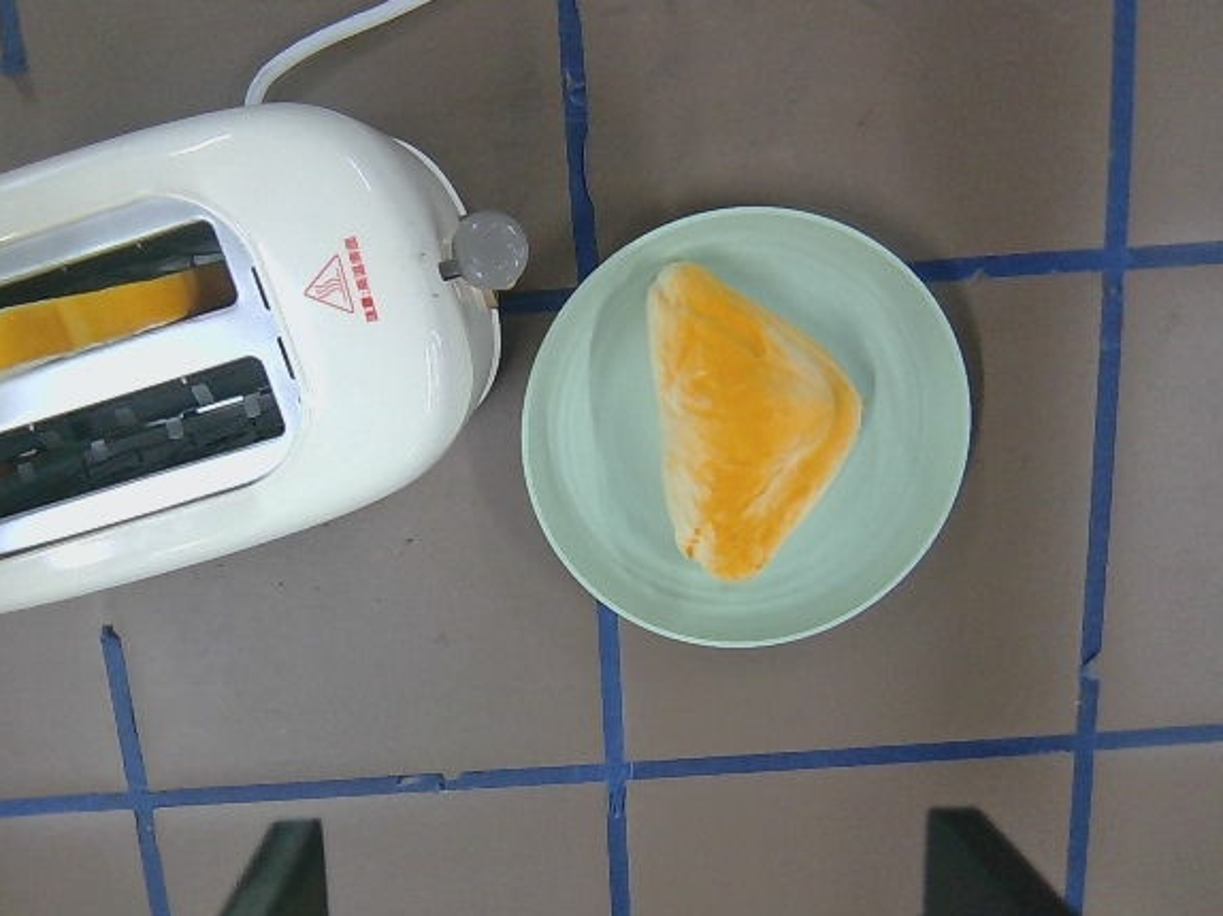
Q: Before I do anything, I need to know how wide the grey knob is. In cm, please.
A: 2.5
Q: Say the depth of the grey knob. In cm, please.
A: 31.1
